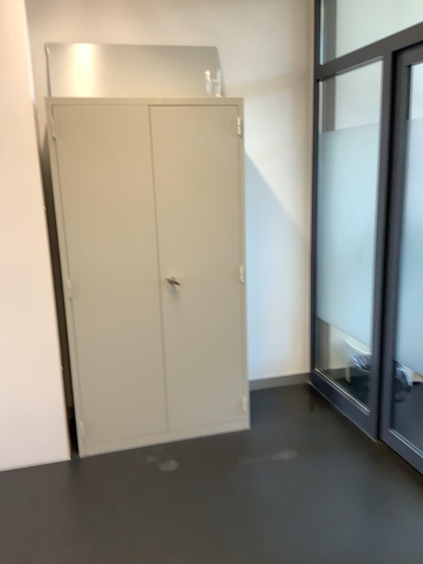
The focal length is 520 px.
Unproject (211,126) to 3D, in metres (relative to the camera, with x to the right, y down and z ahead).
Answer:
(0.00, -0.81, 2.73)

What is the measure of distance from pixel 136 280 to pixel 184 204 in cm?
48

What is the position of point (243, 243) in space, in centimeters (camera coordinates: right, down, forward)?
(21, -25, 340)

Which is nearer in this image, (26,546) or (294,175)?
(26,546)

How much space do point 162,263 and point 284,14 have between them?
1.77m

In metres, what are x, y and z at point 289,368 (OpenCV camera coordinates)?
(0.56, 0.62, 3.75)

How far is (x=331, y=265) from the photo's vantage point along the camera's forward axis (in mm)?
3588

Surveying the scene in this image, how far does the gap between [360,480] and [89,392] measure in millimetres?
1479

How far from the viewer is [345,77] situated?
3.44 m

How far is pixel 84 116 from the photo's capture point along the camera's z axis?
2.55 m

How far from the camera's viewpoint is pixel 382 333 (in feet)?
9.29

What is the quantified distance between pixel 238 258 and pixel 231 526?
1.36m

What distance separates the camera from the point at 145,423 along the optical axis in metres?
2.97

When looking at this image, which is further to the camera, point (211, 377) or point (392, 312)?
point (211, 377)

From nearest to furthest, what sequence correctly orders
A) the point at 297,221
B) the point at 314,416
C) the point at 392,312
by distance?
1. the point at 392,312
2. the point at 314,416
3. the point at 297,221

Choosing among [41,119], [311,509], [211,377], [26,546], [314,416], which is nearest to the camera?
[26,546]

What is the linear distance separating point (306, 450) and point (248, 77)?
226 centimetres

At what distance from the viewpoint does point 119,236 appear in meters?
2.72

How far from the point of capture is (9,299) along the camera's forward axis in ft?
8.70

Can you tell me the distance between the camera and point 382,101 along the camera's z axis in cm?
255

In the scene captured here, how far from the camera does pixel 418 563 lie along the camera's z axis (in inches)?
80.4

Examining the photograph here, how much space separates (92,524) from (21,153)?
5.78ft
